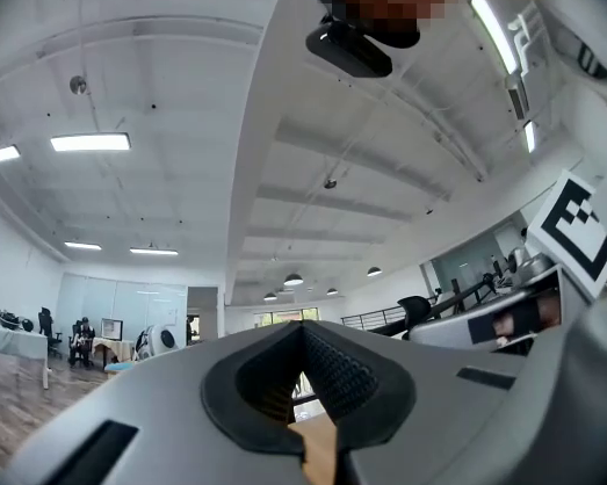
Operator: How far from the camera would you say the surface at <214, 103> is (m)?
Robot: 1.76 metres.
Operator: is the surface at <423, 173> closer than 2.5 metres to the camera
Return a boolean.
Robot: False
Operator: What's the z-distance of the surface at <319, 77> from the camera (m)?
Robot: 1.65 metres.
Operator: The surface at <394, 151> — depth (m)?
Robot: 2.85 metres.
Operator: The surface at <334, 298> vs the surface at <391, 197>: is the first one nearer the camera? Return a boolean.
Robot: False
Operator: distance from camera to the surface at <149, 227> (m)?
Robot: 3.81 metres.
